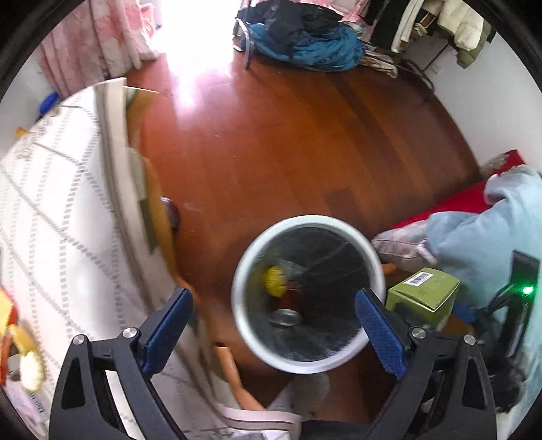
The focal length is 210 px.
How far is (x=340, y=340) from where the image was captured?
30.3 centimetres

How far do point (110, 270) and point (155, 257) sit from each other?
0.131 metres

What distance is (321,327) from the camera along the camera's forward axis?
379 mm

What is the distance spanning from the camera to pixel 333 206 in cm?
61.6

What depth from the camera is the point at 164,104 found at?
595 millimetres

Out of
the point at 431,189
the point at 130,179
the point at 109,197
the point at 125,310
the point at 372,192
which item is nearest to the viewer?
the point at 125,310

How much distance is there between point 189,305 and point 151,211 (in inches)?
8.77

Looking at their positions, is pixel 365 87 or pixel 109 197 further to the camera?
pixel 365 87

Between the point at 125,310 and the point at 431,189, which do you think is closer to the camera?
the point at 125,310

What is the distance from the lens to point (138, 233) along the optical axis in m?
0.183

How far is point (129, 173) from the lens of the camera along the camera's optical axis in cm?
18.2

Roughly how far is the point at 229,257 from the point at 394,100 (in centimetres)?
118.8

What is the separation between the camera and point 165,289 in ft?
0.779

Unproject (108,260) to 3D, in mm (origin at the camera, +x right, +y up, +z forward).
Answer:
(-128, -24, 123)

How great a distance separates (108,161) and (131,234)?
0.078 meters

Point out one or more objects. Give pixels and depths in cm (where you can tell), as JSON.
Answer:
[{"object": "round metal lid", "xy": [286, 317], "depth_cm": 41.8}, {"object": "white-rimmed trash bin", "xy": [306, 364], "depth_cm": 25.8}, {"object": "quilted white cover", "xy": [50, 203]}, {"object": "wooden floor", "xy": [288, 135], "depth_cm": 64.6}]

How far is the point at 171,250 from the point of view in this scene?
0.319m

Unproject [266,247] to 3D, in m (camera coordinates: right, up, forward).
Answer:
(-0.011, -0.025, 0.301)
